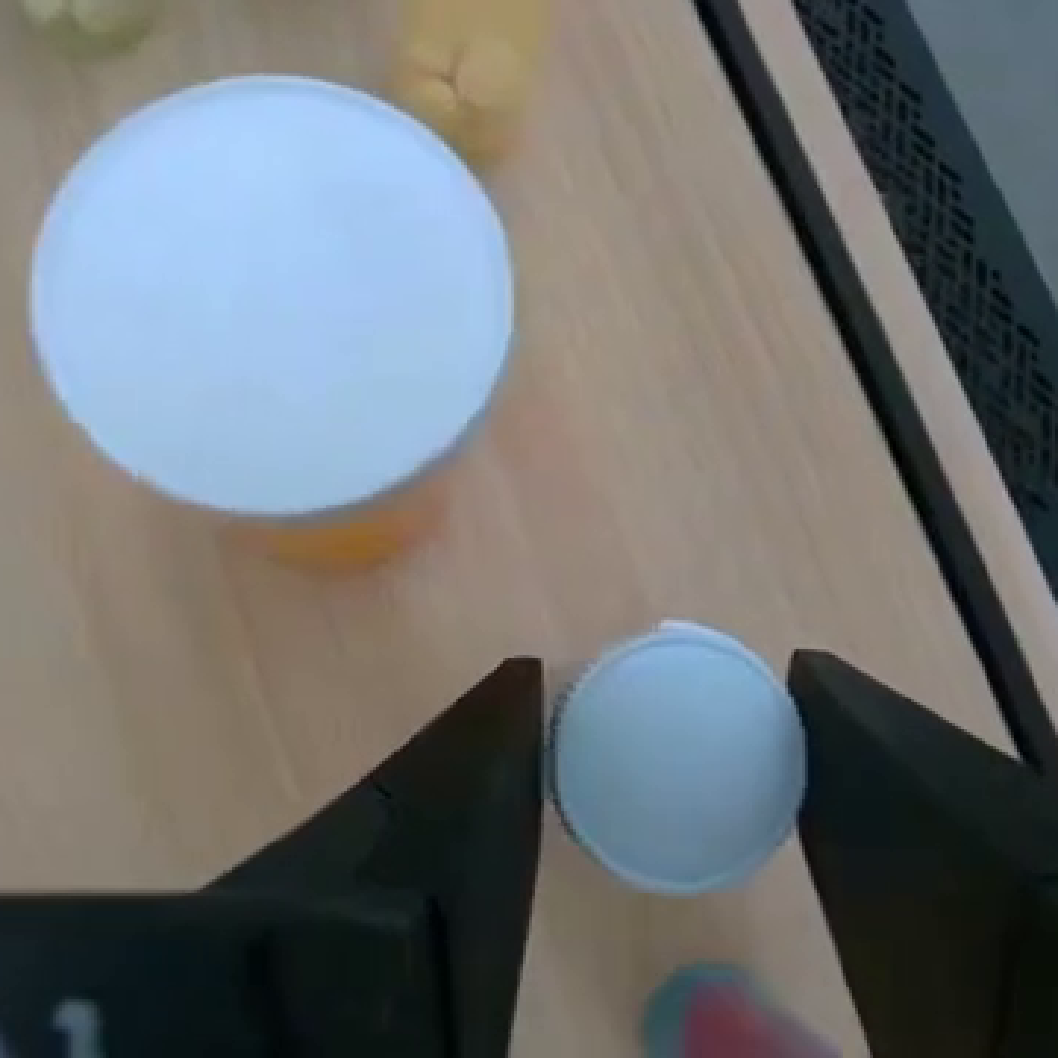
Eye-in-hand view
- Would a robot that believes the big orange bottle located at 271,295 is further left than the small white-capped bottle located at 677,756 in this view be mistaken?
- no
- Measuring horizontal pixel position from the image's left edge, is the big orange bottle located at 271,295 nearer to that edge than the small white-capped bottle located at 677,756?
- yes
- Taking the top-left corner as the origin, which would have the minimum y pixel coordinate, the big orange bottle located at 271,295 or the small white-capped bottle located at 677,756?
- the big orange bottle
